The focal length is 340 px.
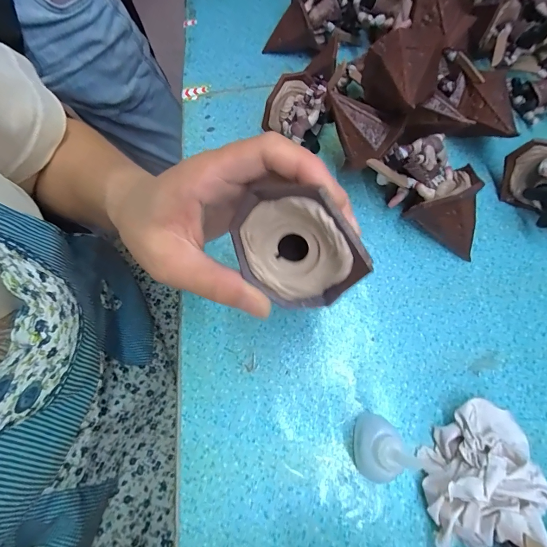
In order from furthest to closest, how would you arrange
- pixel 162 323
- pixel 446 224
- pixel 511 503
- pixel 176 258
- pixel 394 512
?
pixel 162 323 → pixel 446 224 → pixel 394 512 → pixel 511 503 → pixel 176 258

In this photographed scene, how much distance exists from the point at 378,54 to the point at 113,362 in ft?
1.231

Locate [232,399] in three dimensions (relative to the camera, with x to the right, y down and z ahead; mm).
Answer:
(-28, 86, 255)

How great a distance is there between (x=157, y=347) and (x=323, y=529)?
25.4cm

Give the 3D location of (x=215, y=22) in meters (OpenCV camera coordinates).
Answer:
(-0.074, -0.322, 0.398)

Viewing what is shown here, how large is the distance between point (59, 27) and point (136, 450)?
477mm

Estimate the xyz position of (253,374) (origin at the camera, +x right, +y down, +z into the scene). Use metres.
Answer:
(-0.014, 0.071, 0.259)

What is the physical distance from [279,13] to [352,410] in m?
0.452

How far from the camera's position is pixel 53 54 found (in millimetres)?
383

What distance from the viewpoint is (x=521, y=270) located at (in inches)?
10.89

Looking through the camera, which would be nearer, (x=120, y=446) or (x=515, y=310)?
(x=515, y=310)

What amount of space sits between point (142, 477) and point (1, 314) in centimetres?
26.2

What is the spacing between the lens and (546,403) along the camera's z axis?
9.65 inches

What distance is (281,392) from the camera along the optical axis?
25.4 cm

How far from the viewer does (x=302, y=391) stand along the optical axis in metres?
0.254

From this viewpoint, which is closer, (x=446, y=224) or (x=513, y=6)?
(x=446, y=224)

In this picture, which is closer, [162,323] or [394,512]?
[394,512]

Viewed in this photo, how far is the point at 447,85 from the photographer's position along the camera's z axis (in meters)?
0.285

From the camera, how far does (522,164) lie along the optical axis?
0.277 m

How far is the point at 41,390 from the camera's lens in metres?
0.211

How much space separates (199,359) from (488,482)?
0.624 ft

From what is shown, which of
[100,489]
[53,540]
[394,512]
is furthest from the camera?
[100,489]

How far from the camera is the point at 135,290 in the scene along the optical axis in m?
0.441
